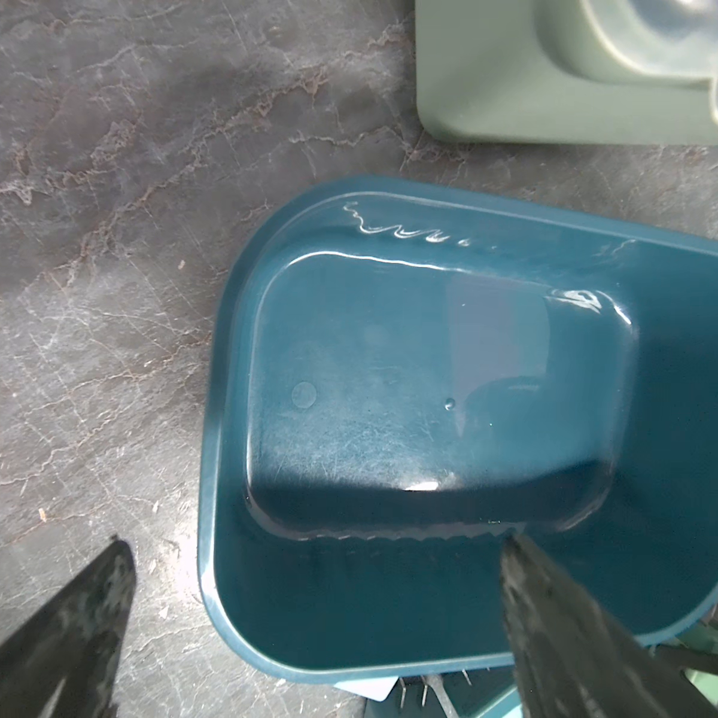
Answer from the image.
Only counting the approach direction, the dark teal plastic tray at (484, 367) is forward of the fingertip plane by five inches.
Lining my fingers up with the dark teal plastic tray at (484, 367) takes a sideways move of four inches right.
